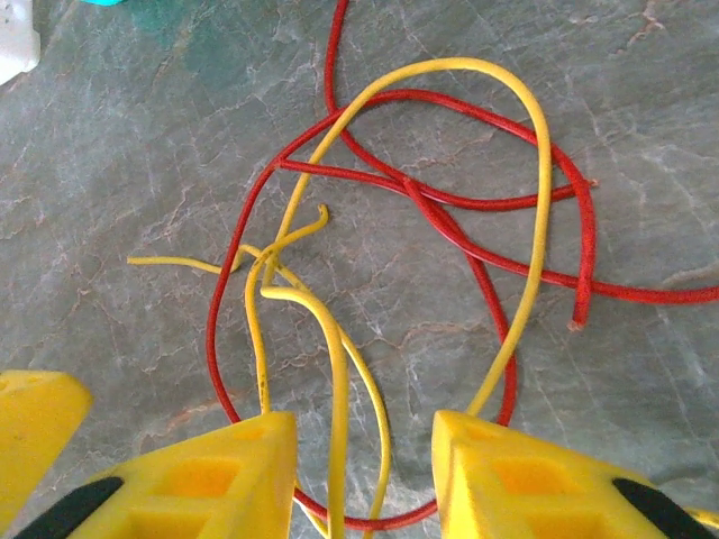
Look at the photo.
For alignment with the white perforated plastic basket seen at (24,45), would you move the gripper left or right?
Left
How far past the fingertips, in the pointing direction, is the white perforated plastic basket seen at (24,45)?
Around 232 mm
From the hand camera, give the white perforated plastic basket seen at (24,45)'s vertical offset from the gripper centerline.
77 mm up
